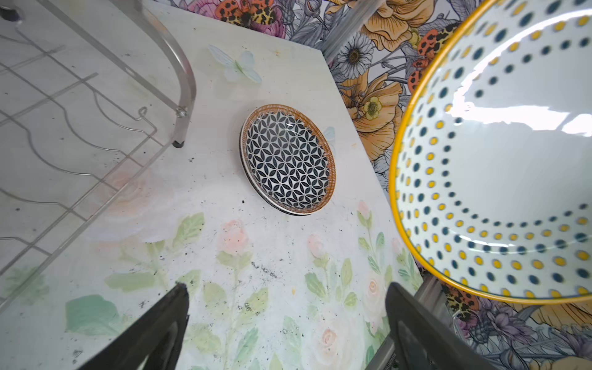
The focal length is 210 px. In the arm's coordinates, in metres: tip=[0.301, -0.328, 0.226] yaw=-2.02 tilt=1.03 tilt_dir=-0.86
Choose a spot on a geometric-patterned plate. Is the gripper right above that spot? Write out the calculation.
Geometric-patterned plate: pixel (288, 160)
Where the gripper would land: (194, 287)
Offset right in the picture ≈ 0.135 m
Offset up in the picture ≈ 0.208 m
Picture right, in the arm's axes = (cos(yaw), sin(yaw)) = (cos(-2.02), sin(-2.02)) = (-0.434, -0.901)
Picture up, in the arm's axes = (-sin(yaw), cos(yaw)) = (0.901, -0.434)
Move = offset right · picture right + offset up · picture up = 0.135 · (-0.434, -0.901) + 0.208 · (0.901, -0.434) = (0.129, -0.212) m
New position = tip + move = (0.301, -0.328) + (0.129, -0.212) = (0.430, -0.540) m
Distance to move = √(0.129² + (-0.212)²) = 0.248 m
Lined up (within 0.02 m)? 0.248 ≥ 0.02, so no
